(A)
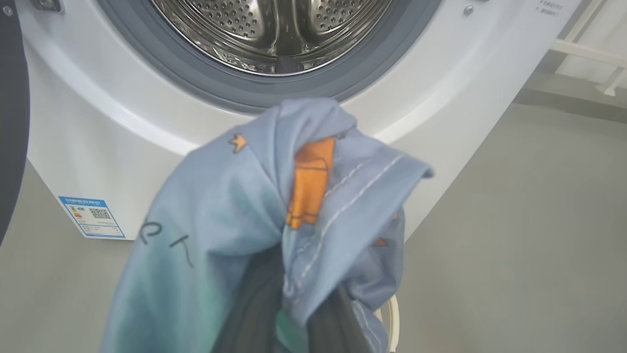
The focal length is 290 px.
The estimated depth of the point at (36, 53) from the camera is 268 mm.
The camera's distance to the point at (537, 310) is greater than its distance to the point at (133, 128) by 238 mm.
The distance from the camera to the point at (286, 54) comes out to 352 mm.
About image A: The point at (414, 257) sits 609 mm from the camera.
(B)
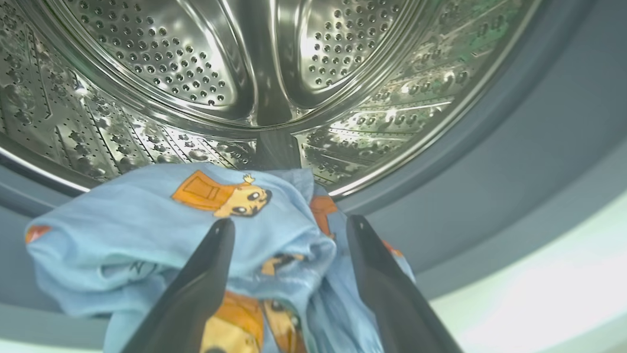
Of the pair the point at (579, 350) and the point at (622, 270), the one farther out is the point at (579, 350).
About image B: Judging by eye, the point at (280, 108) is 433 mm from the camera.
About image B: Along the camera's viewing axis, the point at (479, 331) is 145 mm out.
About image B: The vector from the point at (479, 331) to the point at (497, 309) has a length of 19 mm.
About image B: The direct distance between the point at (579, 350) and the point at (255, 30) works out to 403 mm.
